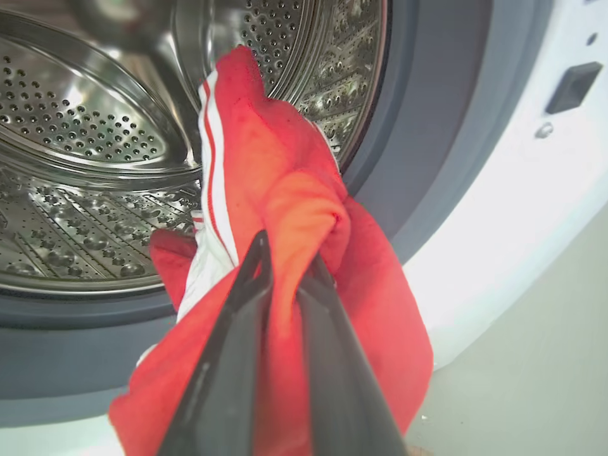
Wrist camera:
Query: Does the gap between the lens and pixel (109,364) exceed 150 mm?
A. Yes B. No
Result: A
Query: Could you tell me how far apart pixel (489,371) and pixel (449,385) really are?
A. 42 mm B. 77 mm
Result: B
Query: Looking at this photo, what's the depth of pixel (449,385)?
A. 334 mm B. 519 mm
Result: B
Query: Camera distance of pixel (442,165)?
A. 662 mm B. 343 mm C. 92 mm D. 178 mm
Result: D
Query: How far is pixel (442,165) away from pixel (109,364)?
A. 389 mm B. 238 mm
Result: B
